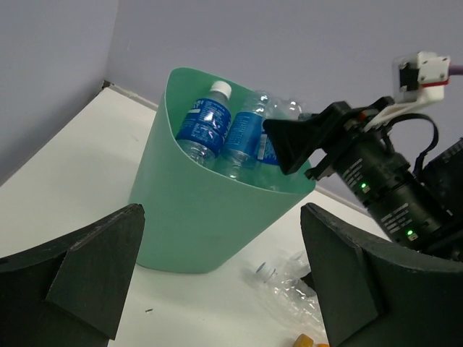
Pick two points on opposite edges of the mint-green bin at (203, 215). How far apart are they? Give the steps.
Physical size ≈ 19.2 cm
Edge pixels: (142, 159), (291, 206)
Size in pixels = √((291 - 142)² + (206 - 159)²) = 156 px
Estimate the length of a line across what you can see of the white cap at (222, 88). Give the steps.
Physical size ≈ 2.9 cm
Edge pixels: (213, 84), (231, 92)
Size in pixels = √((231 - 213)² + (92 - 84)²) = 20 px
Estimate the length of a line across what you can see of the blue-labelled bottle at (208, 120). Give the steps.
Physical size ≈ 5.9 cm
Edge pixels: (189, 111), (228, 130)
Size in pixels = √((228 - 189)² + (130 - 111)²) = 43 px
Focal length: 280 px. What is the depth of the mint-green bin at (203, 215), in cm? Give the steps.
Depth = focal length · physical size / size in pixels = 280 · 19.2 / 156 = 34.5 cm
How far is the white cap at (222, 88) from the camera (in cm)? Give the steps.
Depth = focal length · physical size / size in pixels = 280 · 2.9 / 20 = 40.6 cm
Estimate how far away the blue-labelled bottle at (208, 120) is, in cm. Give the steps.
Depth = focal length · physical size / size in pixels = 280 · 5.9 / 43 = 38.4 cm
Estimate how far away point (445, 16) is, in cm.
54.8
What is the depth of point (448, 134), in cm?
71.0
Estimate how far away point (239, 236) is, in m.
0.386
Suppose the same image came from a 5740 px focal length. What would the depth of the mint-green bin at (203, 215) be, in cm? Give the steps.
Depth = focal length · physical size / size in pixels = 5740 · 19.2 / 156 = 706.5 cm
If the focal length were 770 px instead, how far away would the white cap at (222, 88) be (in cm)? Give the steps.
Depth = focal length · physical size / size in pixels = 770 · 2.9 / 20 = 111.7 cm
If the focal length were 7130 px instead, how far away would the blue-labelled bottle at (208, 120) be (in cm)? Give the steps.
Depth = focal length · physical size / size in pixels = 7130 · 5.9 / 43 = 978.3 cm
